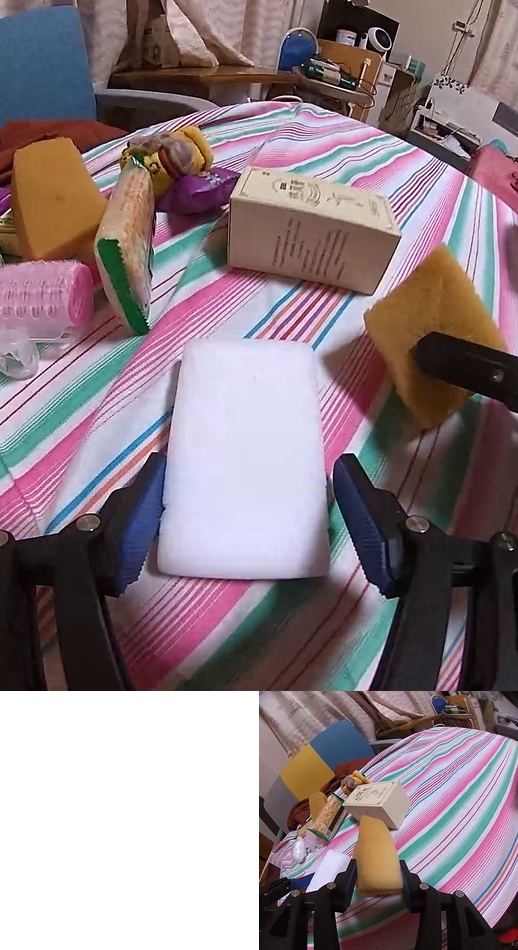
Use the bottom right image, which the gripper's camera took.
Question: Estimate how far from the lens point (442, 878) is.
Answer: about 10.5 centimeters

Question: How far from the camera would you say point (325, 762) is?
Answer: about 79.9 centimeters

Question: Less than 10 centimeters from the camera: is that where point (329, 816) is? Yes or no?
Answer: no

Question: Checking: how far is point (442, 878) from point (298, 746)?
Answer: about 135.3 centimeters

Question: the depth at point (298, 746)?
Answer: about 76.5 centimeters

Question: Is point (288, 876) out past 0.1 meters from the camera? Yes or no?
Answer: yes

